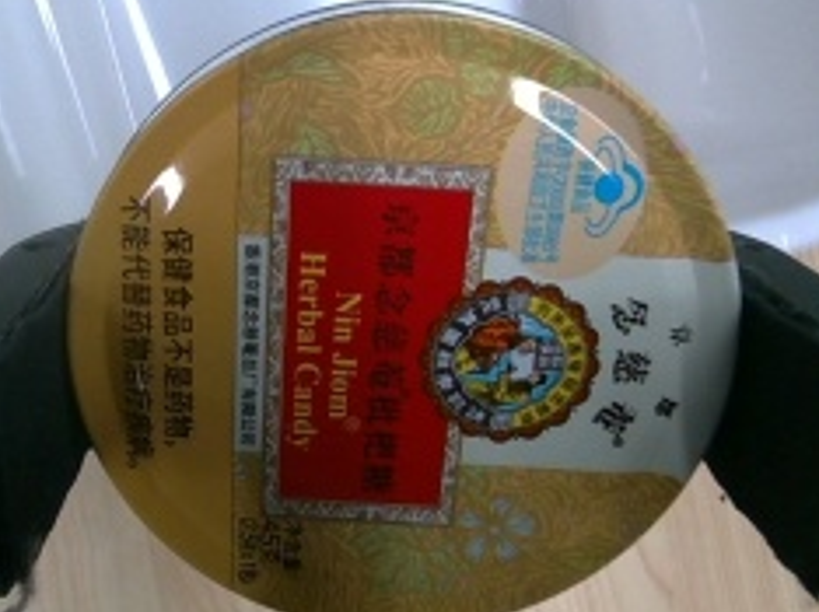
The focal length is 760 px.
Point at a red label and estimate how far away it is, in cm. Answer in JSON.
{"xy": [379, 236], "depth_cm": 7.6}
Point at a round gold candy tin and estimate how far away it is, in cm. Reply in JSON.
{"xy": [407, 292], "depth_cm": 7.8}
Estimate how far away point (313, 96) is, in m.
0.074
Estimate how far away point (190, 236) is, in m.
0.077
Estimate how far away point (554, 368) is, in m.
0.080
